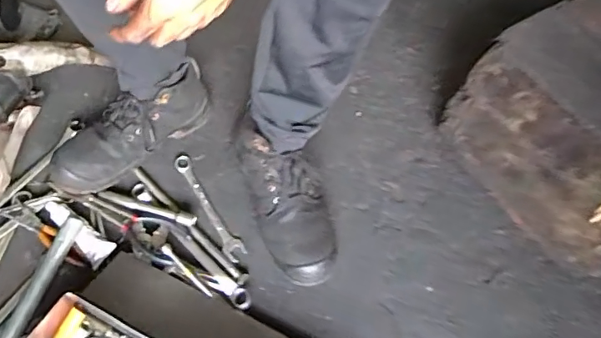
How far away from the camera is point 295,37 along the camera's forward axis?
0.518 metres

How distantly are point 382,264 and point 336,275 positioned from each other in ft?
0.243

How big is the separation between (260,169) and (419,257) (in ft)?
0.916

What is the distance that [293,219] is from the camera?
715mm

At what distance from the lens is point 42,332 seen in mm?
548

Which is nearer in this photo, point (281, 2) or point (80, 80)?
point (281, 2)

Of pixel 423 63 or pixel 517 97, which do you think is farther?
pixel 423 63

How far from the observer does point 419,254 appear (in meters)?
0.770

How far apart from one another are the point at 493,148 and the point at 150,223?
1.815ft

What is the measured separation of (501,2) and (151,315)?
2.837 feet

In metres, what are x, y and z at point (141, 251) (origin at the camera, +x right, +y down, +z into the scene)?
(-0.237, 0.122, 0.688)

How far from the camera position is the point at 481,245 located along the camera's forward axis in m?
0.829

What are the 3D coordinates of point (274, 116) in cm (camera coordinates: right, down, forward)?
(-3.8, -7.4, 65.5)

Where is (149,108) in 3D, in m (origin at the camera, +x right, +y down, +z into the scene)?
(-0.235, -0.093, 0.707)

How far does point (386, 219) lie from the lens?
2.637ft

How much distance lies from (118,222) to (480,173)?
2.007 feet

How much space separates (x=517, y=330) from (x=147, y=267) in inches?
23.42

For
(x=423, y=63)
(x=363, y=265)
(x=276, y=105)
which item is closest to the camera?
(x=276, y=105)

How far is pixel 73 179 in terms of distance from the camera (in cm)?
68.8

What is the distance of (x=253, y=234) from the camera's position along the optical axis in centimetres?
75.9

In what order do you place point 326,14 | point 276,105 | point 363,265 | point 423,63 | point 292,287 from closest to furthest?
1. point 326,14
2. point 276,105
3. point 292,287
4. point 363,265
5. point 423,63

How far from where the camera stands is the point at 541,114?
694 mm

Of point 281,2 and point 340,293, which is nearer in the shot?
point 281,2
